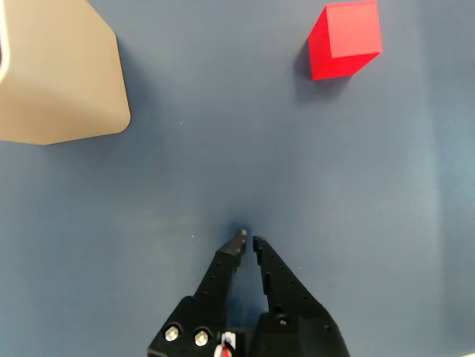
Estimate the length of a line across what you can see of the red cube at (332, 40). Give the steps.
Real size ≈ 4.6 cm
Edges: (307, 43), (380, 35)
Size in pixels = √((380 - 307)² + (43 - 35)²) = 73 px
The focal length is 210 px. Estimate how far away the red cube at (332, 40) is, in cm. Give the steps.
Distance = focal length × real size / size in pixels = 210 × 4.6 / 73 = 13.2 cm
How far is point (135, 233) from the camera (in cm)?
16.3
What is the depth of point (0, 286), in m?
0.164
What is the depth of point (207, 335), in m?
0.077
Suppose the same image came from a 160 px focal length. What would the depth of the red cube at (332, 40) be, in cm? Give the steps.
Distance = focal length × real size / size in pixels = 160 × 4.6 / 73 = 10.1 cm
